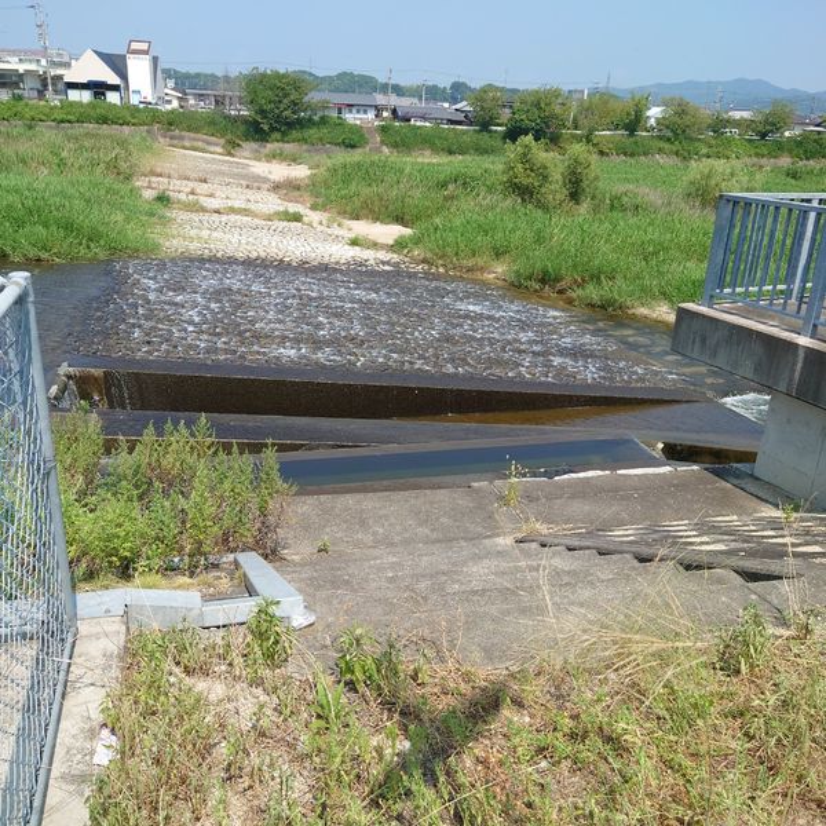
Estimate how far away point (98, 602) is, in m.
3.352
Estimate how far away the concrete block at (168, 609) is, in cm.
336.1
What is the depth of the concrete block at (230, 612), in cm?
344.7
